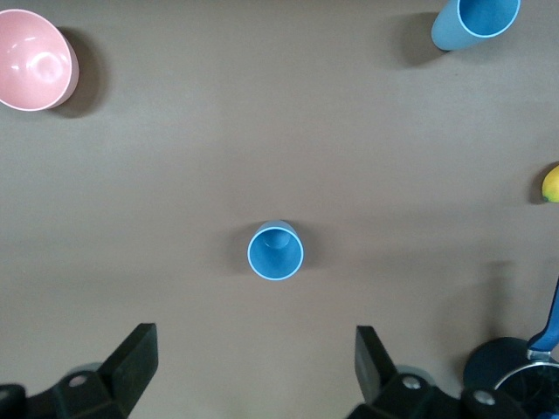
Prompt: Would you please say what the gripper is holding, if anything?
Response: The gripper isn't holding anything; its black jaws are open and empty.

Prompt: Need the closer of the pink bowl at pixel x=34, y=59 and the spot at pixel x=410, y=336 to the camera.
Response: the pink bowl at pixel x=34, y=59

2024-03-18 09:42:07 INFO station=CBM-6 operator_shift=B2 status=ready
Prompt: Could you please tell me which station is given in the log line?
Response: CBM-6

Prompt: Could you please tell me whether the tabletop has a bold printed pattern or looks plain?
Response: The tabletop looks plain, with no bold printed pattern.

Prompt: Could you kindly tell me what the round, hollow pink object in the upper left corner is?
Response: A pink bowl

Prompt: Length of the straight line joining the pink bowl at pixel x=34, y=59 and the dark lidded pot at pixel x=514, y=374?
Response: 90.7 cm

